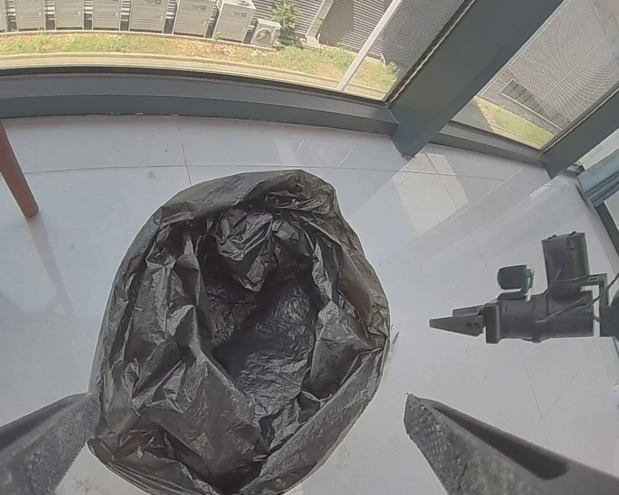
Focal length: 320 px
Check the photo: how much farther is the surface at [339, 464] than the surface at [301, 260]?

16.0cm

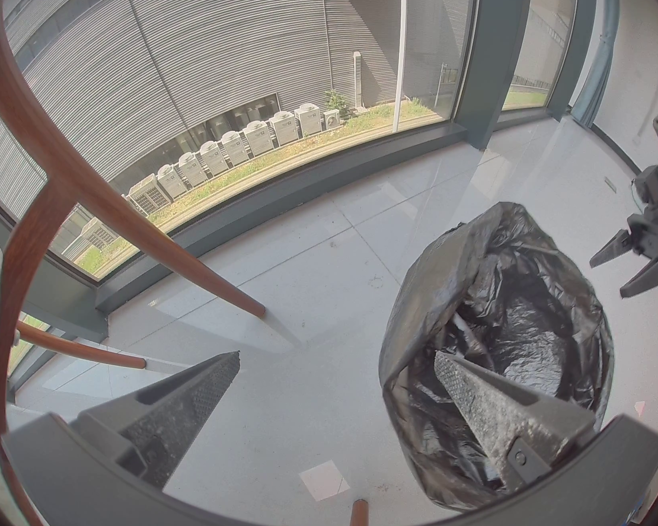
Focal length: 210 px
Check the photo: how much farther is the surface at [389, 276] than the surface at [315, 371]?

7.8cm

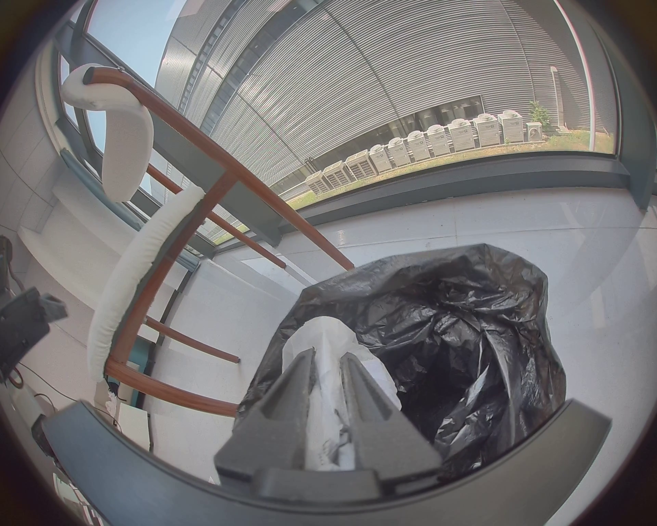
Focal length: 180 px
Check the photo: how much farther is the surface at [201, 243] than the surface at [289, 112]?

126.4cm

